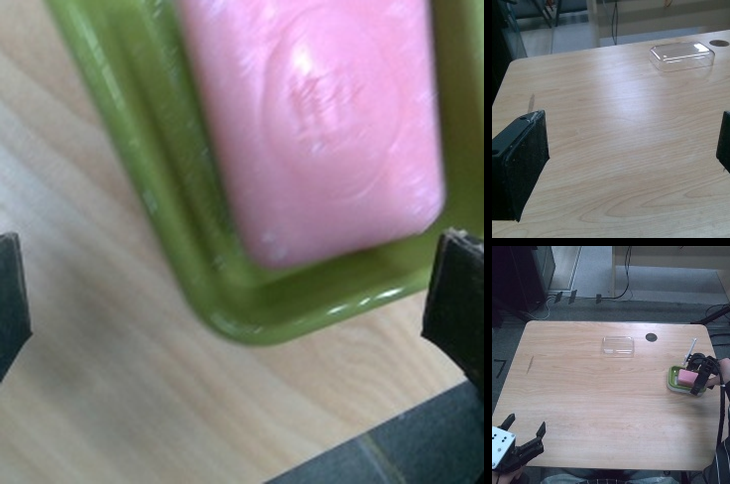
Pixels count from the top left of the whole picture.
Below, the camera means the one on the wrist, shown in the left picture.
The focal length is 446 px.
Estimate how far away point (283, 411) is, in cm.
18.1
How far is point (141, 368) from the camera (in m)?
0.171
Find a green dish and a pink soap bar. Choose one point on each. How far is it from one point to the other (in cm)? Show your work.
Green dish: pixel (178, 248), depth: about 11.7 cm
Pink soap bar: pixel (317, 117), depth: about 10.0 cm
Gap across the image: about 4.4 cm
Depth gap = 11.7 - 10.0 = 1.7 cm
Total distance = sqrt(gap across the image^2 + depth gap^2) = sqrt(4.4^2 + 1.7^2) = 4.7 cm
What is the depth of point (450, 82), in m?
0.117
